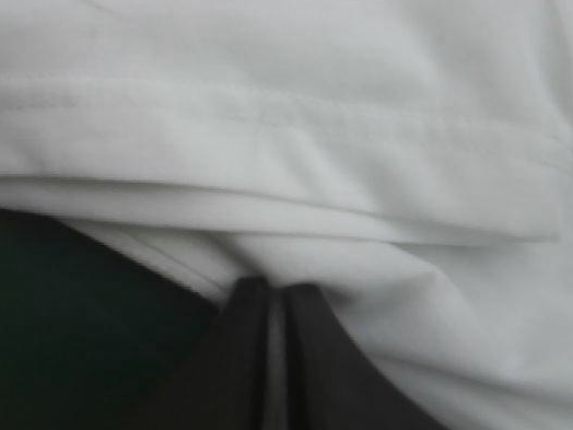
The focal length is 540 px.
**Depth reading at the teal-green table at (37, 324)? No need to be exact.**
Approx. 122 millimetres.

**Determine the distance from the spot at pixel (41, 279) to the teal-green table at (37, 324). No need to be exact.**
Approx. 10 millimetres.

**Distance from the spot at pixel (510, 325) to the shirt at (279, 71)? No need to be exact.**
Approx. 84 millimetres.

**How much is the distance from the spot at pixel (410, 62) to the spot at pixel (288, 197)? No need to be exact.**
Approx. 44 millimetres.

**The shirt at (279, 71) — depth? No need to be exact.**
Approx. 122 millimetres.

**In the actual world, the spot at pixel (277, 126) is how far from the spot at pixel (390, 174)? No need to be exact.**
Approx. 28 millimetres.

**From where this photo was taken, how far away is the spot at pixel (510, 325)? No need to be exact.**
Approx. 137 millimetres.

